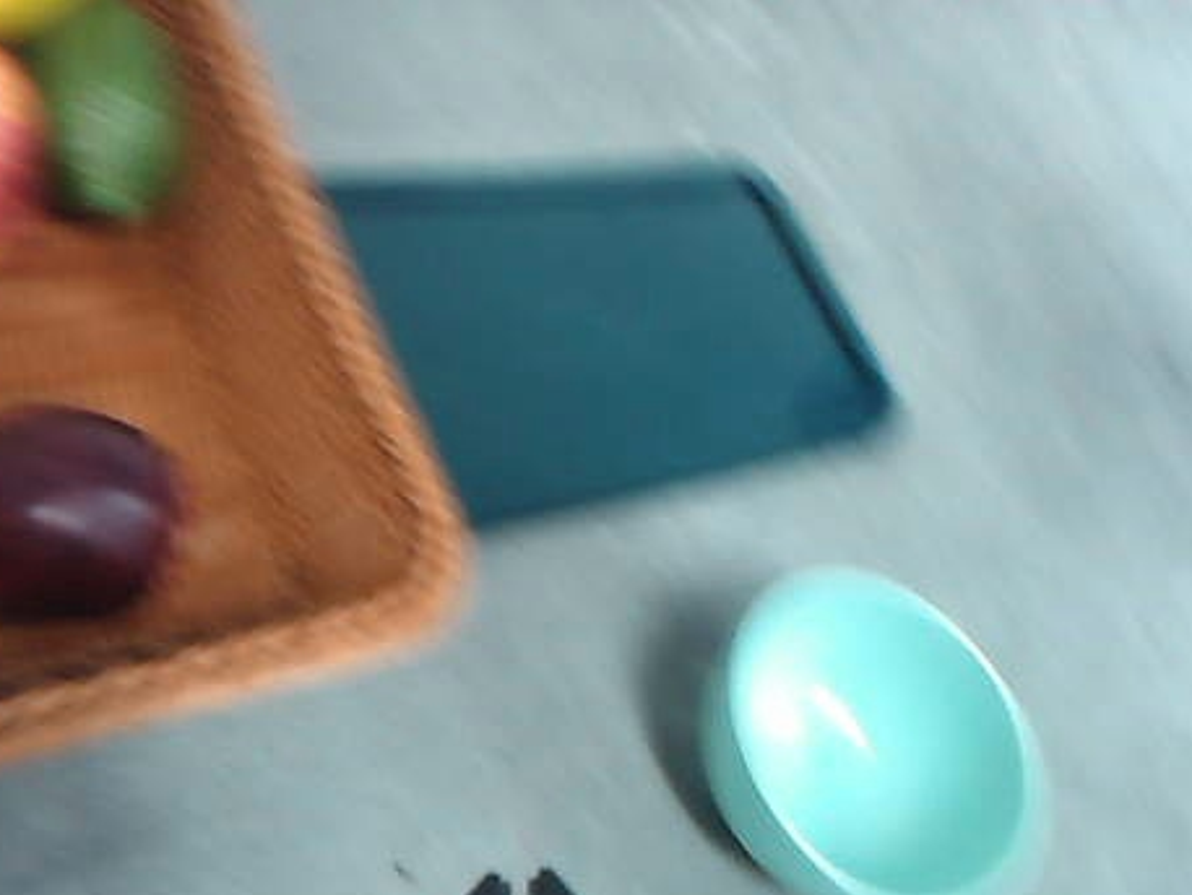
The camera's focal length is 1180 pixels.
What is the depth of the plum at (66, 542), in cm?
31.2
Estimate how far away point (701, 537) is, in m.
0.47
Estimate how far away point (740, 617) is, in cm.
46.4
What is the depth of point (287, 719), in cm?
37.2
